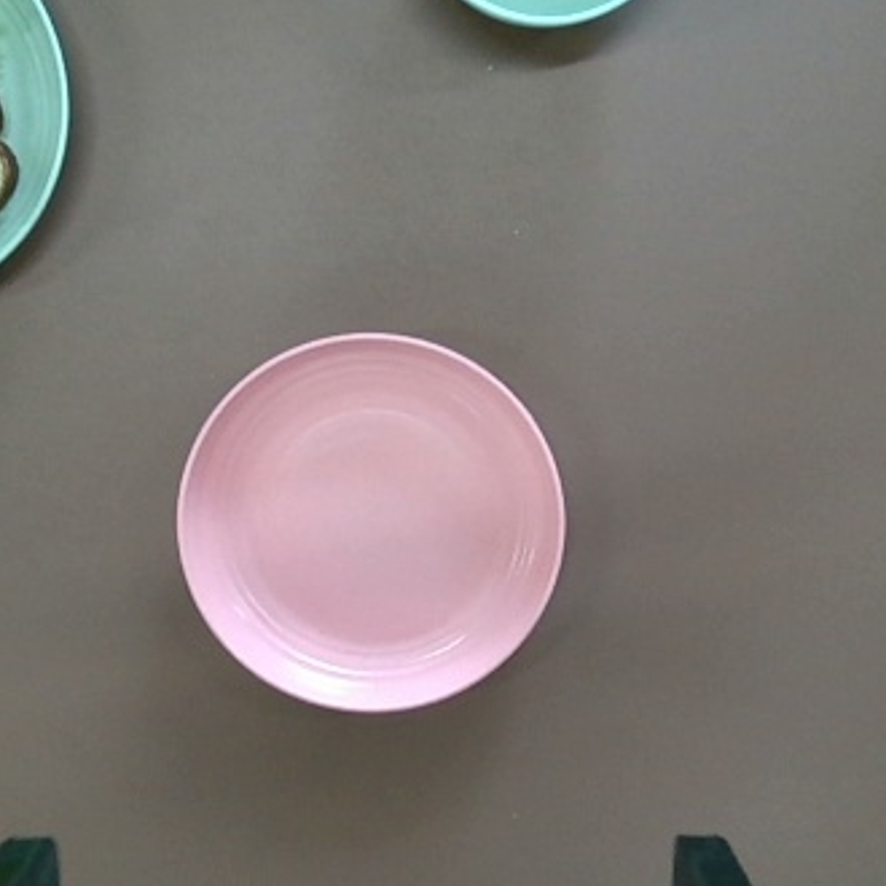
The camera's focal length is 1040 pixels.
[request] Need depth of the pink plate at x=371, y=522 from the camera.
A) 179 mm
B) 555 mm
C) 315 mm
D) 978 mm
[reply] B
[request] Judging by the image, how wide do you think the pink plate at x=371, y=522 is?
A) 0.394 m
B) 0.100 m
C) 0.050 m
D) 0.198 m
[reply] D
